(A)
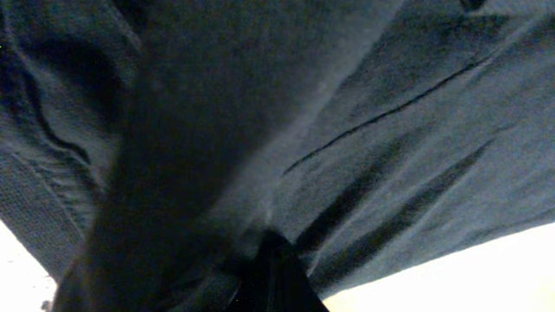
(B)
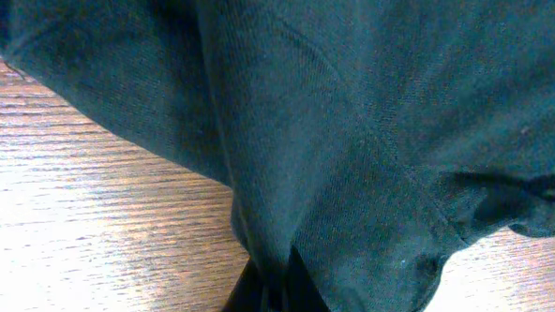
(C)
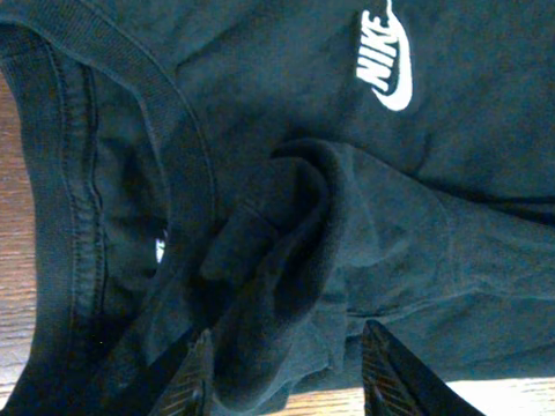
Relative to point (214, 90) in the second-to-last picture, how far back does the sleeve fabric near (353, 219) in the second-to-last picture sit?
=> 2.2 cm.
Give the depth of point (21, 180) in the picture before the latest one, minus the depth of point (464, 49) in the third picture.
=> -7.9 cm.
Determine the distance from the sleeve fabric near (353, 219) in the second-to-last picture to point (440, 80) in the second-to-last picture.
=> 4.9 cm.
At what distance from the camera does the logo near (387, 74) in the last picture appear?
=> 14.8 cm.
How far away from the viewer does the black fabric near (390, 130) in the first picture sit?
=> 9.0 cm.
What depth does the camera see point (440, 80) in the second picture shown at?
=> 8.8 cm.
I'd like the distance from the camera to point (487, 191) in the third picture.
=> 15.9 cm.
